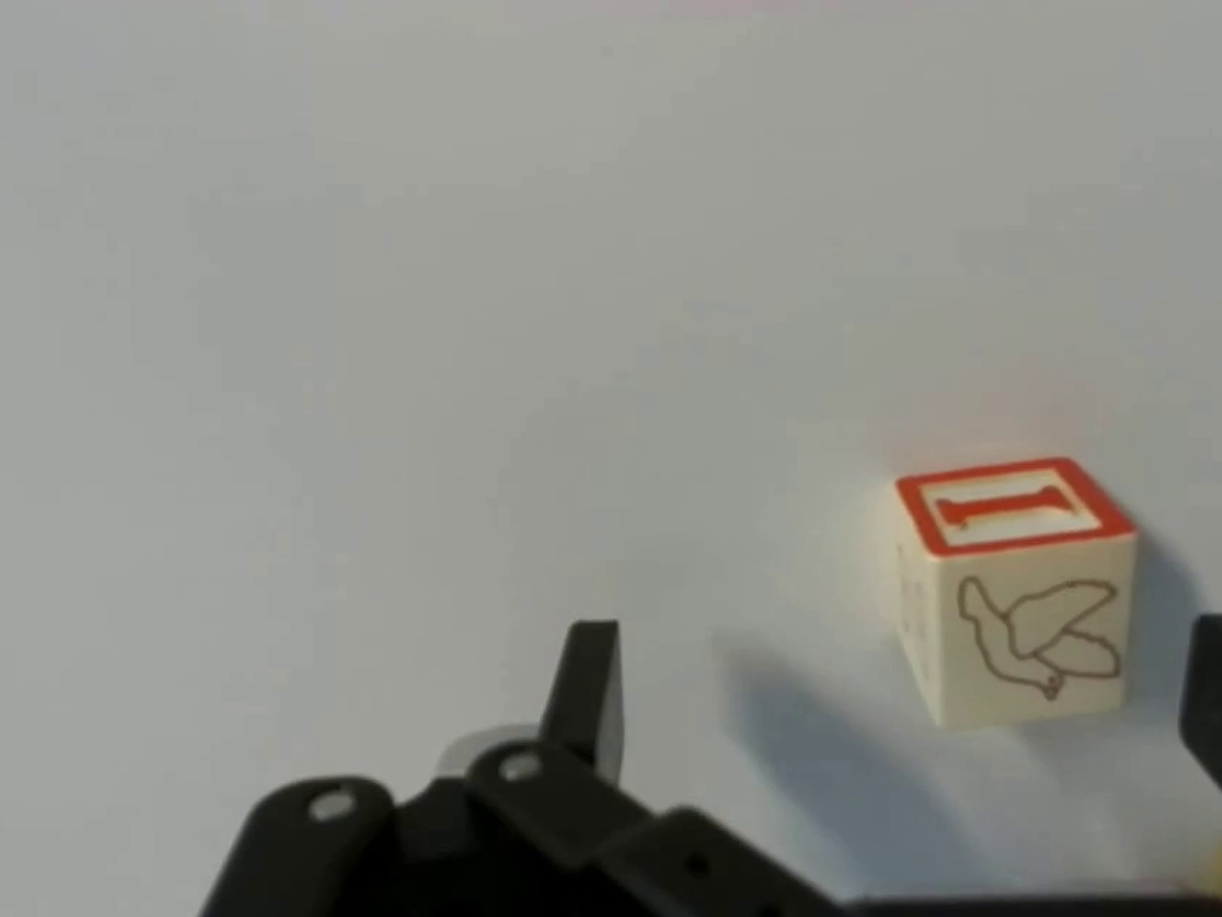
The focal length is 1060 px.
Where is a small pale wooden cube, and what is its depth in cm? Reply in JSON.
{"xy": [1015, 534], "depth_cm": 14.7}
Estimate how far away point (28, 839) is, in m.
0.20
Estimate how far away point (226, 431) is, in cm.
16.3
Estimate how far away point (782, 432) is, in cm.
16.7
